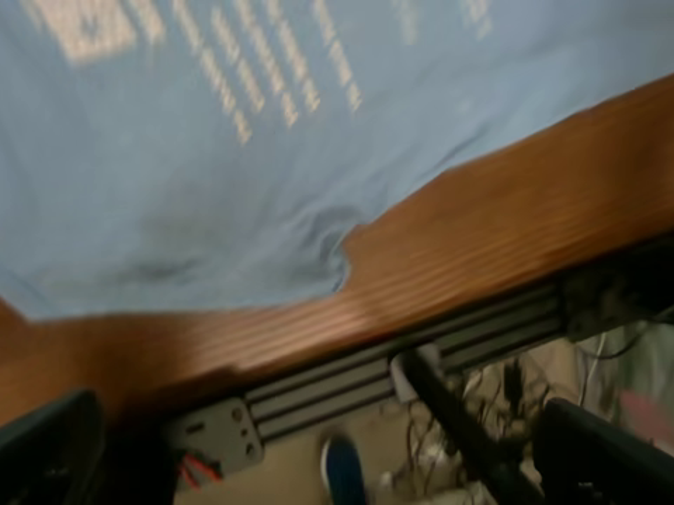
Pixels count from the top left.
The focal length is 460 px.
Distance between the spot at pixel x=332, y=55 and the spot at pixel x=114, y=227 please
Give it in mm. Answer in JSON. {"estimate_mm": 213}
Distance between the spot at pixel x=510, y=142 and the spot at pixel x=444, y=176 please
Give it in mm. Answer in JSON. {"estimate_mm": 66}
Distance between the spot at pixel x=114, y=87 and the spot at pixel x=509, y=263 please
Give it in mm. Answer in JSON. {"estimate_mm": 362}
In terms of depth, which comes first from the camera: the spot at pixel x=509, y=263 or the spot at pixel x=114, y=87? Answer in JSON. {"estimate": "spot at pixel x=114, y=87"}
Depth comparison between the spot at pixel x=510, y=142 and the spot at pixel x=332, y=55: which is farther? Answer in JSON. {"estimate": "spot at pixel x=510, y=142"}
